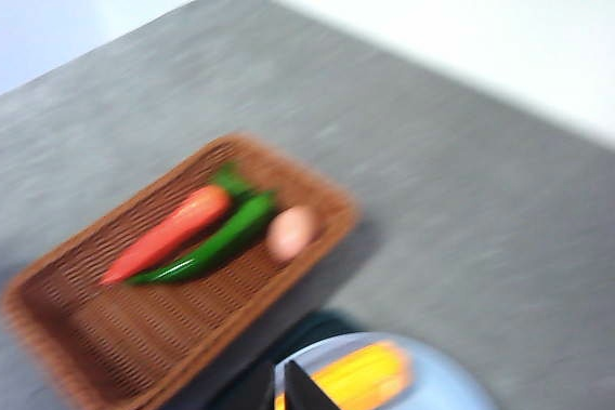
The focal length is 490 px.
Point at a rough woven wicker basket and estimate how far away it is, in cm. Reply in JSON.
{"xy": [120, 346], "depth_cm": 44.5}
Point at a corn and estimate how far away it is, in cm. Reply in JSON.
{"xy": [373, 373], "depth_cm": 36.7}
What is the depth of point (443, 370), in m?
0.39
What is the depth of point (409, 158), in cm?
58.2
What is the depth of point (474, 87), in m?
0.65
